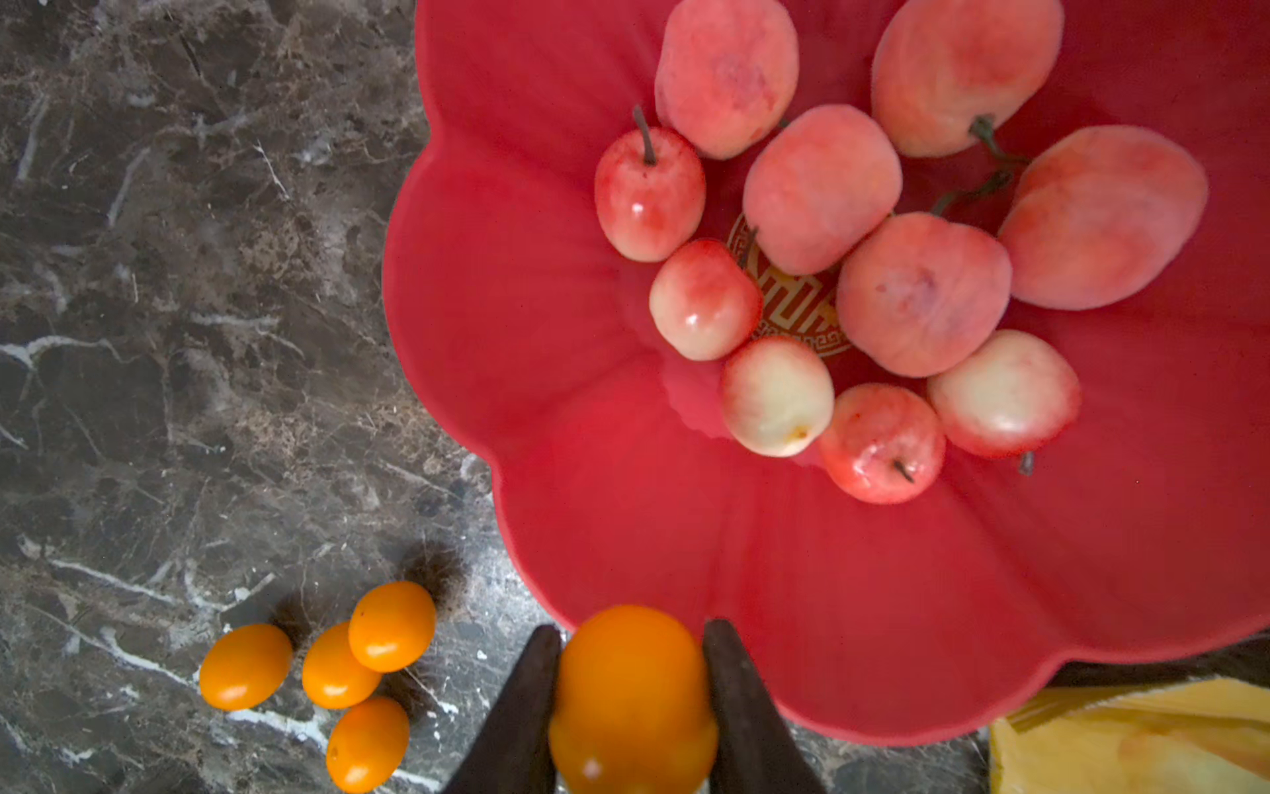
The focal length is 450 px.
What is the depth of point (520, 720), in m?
0.067
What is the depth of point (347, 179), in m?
0.183
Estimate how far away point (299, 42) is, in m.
0.179
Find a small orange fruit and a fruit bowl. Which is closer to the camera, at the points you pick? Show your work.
Small orange fruit: at (245, 668), depth ≈ 19.9 cm
Fruit bowl: at (910, 613), depth ≈ 13.4 cm
Depths: 13.4 < 19.9
Closer: fruit bowl
